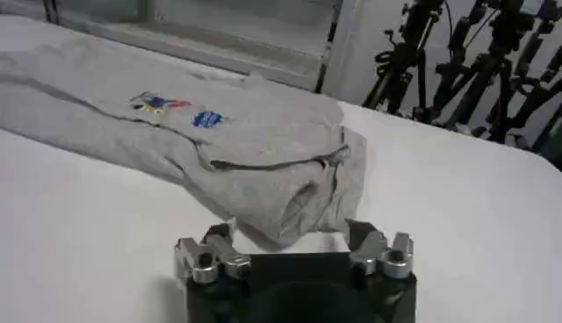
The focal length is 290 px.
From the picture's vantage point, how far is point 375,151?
1.317 ft

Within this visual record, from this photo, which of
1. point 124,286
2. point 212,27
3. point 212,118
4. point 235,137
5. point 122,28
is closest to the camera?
point 124,286

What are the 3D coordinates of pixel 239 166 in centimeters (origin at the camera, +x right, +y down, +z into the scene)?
(-4.5, -0.1, 28.6)

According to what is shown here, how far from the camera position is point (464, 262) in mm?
241

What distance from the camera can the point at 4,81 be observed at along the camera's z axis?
37.6 cm

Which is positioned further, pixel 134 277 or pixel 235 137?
pixel 235 137

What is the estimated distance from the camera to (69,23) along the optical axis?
1038 millimetres

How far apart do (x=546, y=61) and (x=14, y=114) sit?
5.011 feet

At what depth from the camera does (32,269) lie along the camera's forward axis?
170 mm

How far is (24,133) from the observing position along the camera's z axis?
0.28 metres

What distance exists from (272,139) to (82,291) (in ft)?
0.81

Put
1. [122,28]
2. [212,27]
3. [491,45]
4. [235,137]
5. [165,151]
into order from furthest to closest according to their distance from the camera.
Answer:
[212,27]
[122,28]
[491,45]
[235,137]
[165,151]

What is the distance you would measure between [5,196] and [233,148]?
0.19m

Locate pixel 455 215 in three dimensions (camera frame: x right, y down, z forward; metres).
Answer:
(0.177, 0.050, 0.300)

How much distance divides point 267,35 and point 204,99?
0.97 metres

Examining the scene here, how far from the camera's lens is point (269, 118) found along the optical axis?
423 millimetres

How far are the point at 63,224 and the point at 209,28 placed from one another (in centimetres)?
135.0

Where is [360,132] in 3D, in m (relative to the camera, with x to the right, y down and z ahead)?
(0.119, -0.055, 0.455)

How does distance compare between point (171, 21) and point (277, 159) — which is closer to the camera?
point (277, 159)

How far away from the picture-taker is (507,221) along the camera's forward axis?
30.8cm

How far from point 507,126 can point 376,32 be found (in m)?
0.65

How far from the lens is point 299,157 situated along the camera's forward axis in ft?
1.04

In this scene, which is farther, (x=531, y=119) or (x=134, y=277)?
(x=531, y=119)
